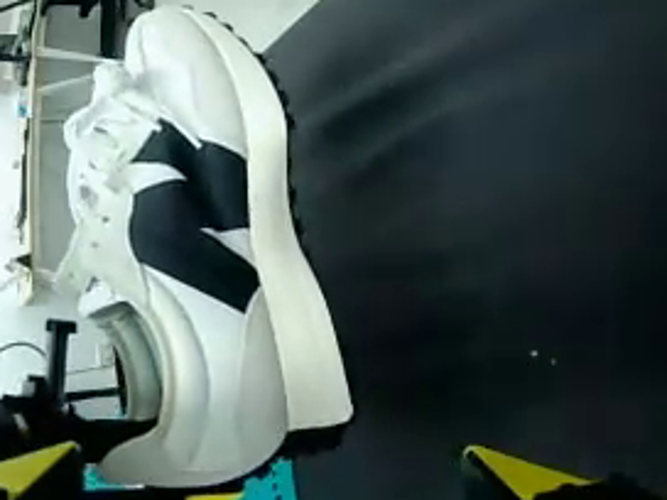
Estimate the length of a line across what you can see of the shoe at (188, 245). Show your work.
Real span ≈ 12.6 cm
Edge pixels: (57, 276), (294, 222)
Span in the image = √((294 - 57)² + (276 - 222)²) = 243 px
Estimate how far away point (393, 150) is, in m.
0.389
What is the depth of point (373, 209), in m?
0.412
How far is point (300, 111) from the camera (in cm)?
49.2
